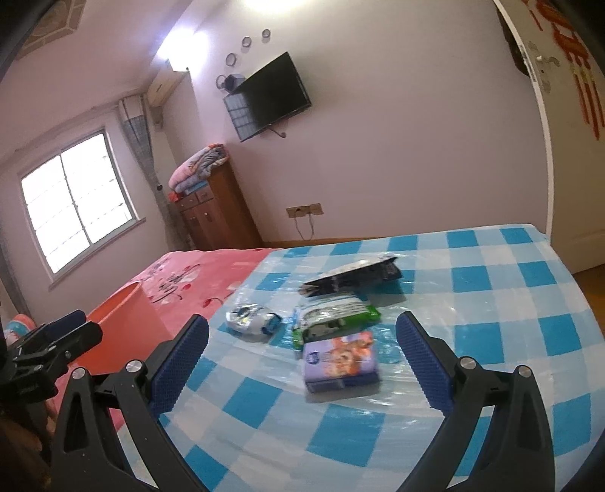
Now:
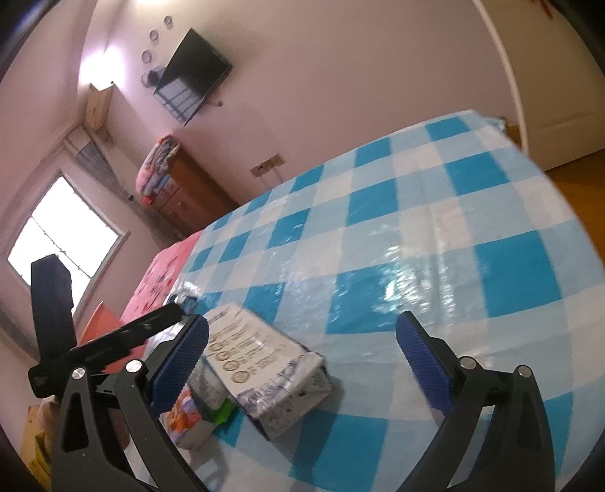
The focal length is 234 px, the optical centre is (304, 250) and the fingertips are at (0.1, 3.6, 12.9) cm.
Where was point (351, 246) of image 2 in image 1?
[461, 308]
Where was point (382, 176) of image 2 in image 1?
[474, 261]
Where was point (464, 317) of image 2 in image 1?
[536, 356]
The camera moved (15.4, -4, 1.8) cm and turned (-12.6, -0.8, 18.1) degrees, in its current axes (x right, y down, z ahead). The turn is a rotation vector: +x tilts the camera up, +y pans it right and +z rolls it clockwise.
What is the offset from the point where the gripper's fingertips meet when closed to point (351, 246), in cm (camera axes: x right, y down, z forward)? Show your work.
Same point in image 1: (461, 308)
Lens distortion: too large to triangulate
Depth ≈ 20.9 cm
Right of the camera = (x - centre x) · depth / focal length = (351 - 304) · 20.9 / 234 = 4.2 cm
Down from the camera = (y - centre y) · depth / focal length = (246 - 250) · 20.9 / 234 = -0.4 cm
From the fingertips = (right, down, depth) - fingertips = (4.2, -0.4, 20.9) - (0.1, 3.6, 12.9) = (4.1, -4.0, 8.0) cm
If I closed now, would that point be between the fingertips? no
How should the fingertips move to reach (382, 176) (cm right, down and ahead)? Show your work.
Same point in image 1: (474, 261)
Lens distortion: too large to triangulate
Depth ≈ 24.9 cm
Right of the camera ≈ 8.9 cm
Down from the camera ≈ -8.5 cm
From the fingertips = (right, down, depth) - fingertips = (8.9, -8.5, 24.9) - (0.1, 3.6, 12.9) = (8.8, -12.1, 12.0) cm
If I closed now, would that point be between the fingertips? no
